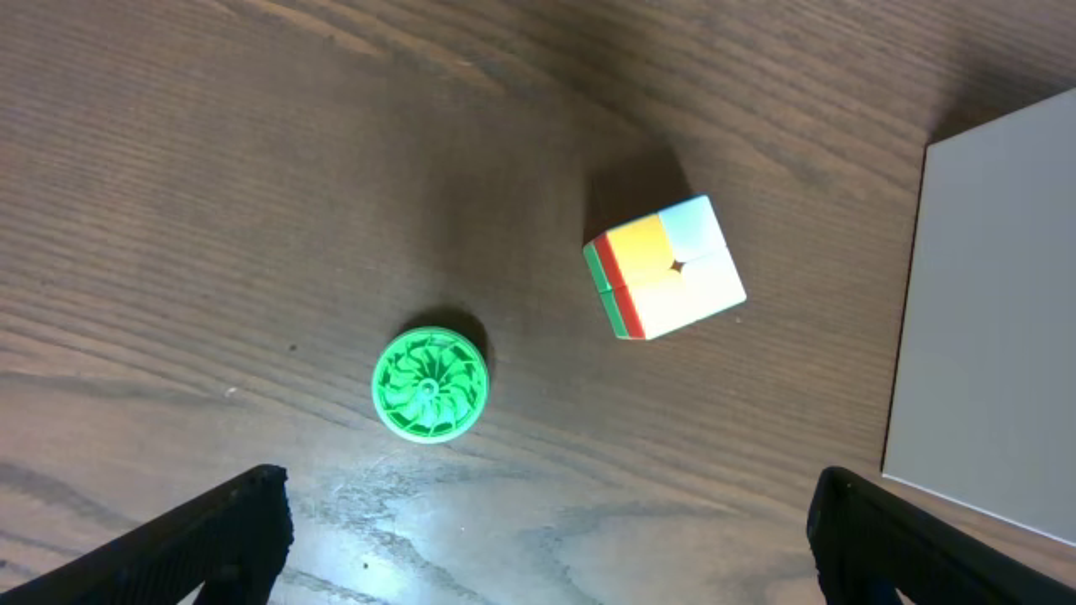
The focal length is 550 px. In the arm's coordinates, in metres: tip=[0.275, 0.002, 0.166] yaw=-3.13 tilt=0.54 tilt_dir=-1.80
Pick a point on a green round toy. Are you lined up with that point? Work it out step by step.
Green round toy: pixel (431, 375)
Spot straight below the gripper: (489, 396)
Offset right in the image ~ -0.027 m
Offset up in the image ~ 0.011 m
Image right, in the arm's axes = (cos(yaw), sin(yaw)) = (cos(-3.13), sin(-3.13)) = (-1.000, -0.012)
Image up, in the arm's axes = (-sin(yaw), cos(yaw)) = (0.012, -1.000)
Move = offset right * image right + offset up * image up = -0.027 * (-1.000, -0.012) + 0.011 * (0.012, -1.000) = (0.027, -0.011) m
Target = tip + move = (0.275, 0.002) + (0.027, -0.011) = (0.302, -0.009) m
Distance to move = sqrt(0.027**2 + (-0.011)**2) = 0.029 m
Lined up (within 0.02 m)? 0.029 >= 0.02, so no
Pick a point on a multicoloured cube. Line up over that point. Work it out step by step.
Multicoloured cube: pixel (659, 259)
Spot straight below the gripper: (489, 396)
Offset right in the image ~ 0.069 m
Offset up in the image ~ 0.061 m
Image right, in the arm's axes = (cos(yaw), sin(yaw)) = (cos(-3.13), sin(-3.13)) = (-1.000, -0.012)
Image up, in the arm's axes = (-sin(yaw), cos(yaw)) = (0.012, -1.000)
Move = offset right * image right + offset up * image up = 0.069 * (-1.000, -0.012) + 0.061 * (0.012, -1.000) = (-0.068, -0.062) m
Target = tip + move = (0.275, 0.002) + (-0.068, -0.062) = (0.207, -0.060) m
Distance to move = sqrt((-0.068)**2 + (-0.062)**2) = 0.092 m
Lined up already (within 0.02 m)? 0.092 >= 0.02, so no
